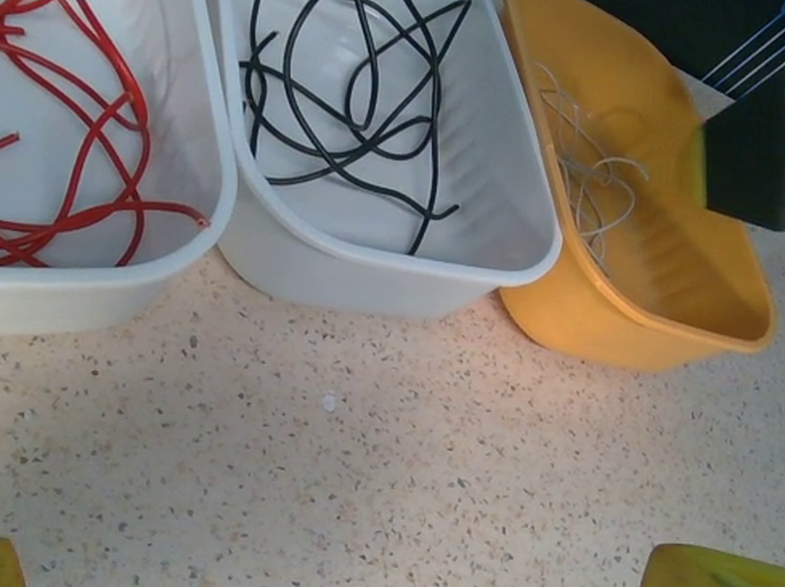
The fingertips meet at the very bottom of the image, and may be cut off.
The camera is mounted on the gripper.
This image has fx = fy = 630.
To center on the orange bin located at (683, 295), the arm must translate right.
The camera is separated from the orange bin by 391 mm.
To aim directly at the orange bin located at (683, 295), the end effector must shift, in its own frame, down.
